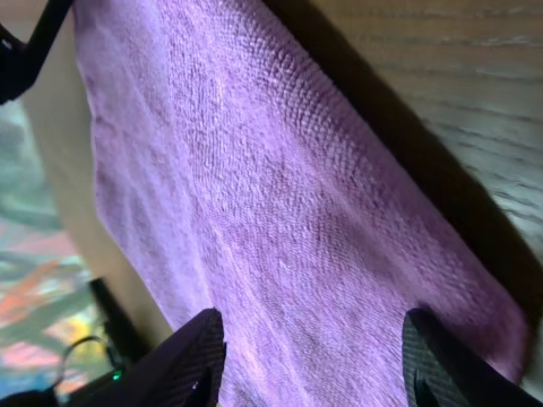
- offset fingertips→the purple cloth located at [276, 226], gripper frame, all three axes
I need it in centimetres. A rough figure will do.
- 1 centimetre left, then 1 centimetre up, then 4 centimetres forward
